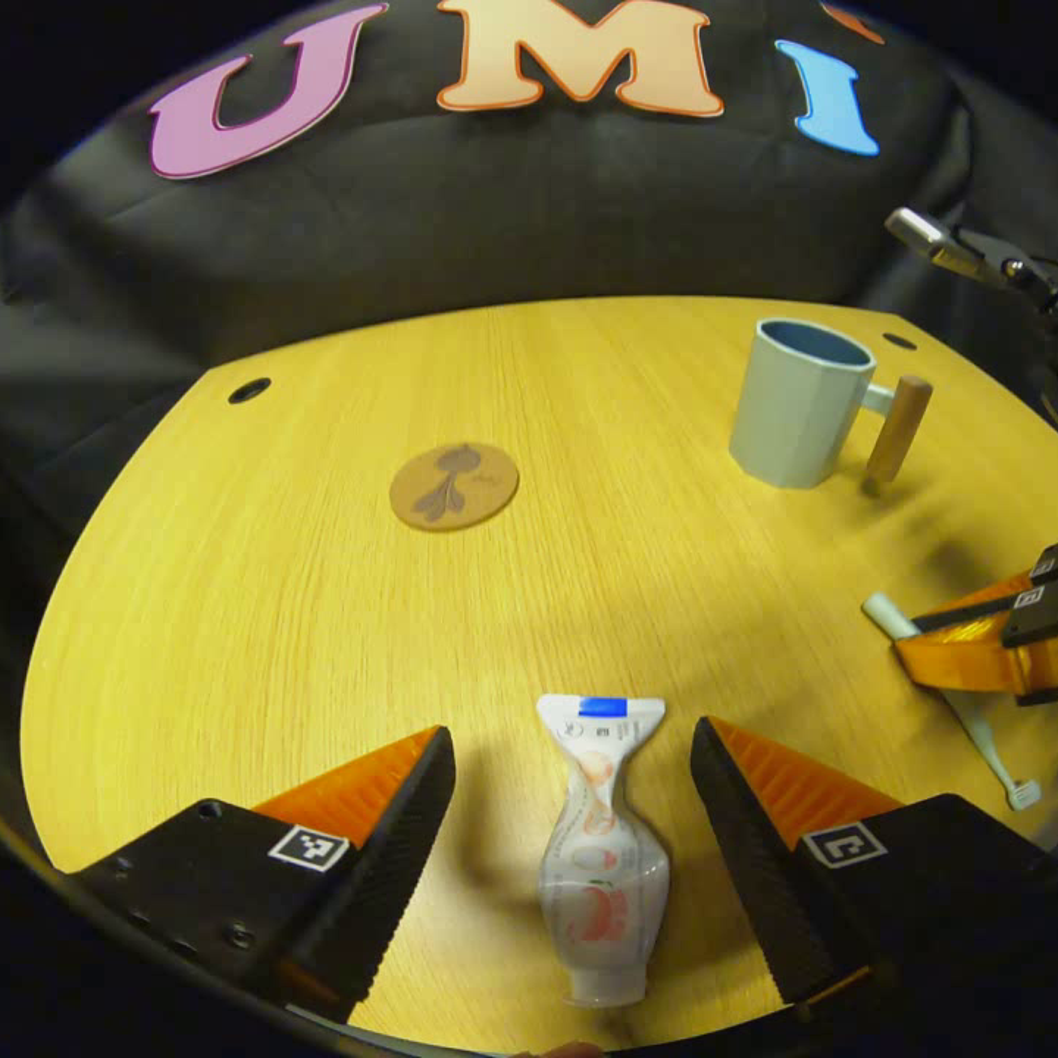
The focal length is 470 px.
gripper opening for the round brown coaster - 3.2 inches
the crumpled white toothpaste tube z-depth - 4.6 inches
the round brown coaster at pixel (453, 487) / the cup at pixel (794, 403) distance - 8.0 inches
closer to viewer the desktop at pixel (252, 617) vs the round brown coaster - the desktop
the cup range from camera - 8.9 inches
